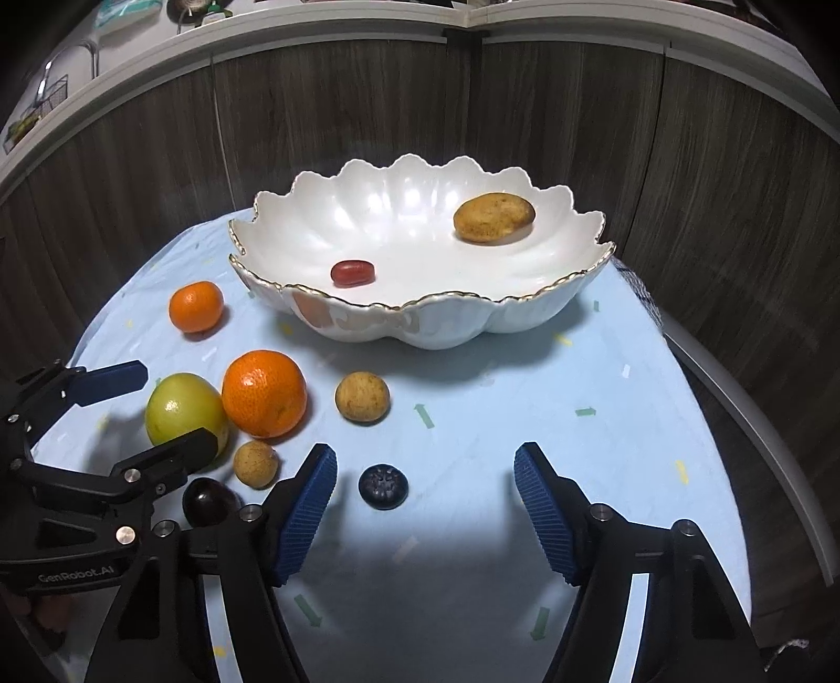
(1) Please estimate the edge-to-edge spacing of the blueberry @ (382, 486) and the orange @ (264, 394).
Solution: 4.2 centimeters
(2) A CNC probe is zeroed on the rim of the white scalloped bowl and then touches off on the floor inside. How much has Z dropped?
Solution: 6.3 centimeters
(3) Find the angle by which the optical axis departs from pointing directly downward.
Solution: 47 degrees
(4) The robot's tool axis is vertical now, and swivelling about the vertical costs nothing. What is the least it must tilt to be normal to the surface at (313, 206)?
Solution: 61 degrees
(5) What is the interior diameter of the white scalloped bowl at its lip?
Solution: 27.5 centimeters
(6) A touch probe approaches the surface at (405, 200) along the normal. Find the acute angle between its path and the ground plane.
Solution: 45 degrees
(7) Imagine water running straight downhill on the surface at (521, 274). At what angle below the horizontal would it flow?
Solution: 16 degrees
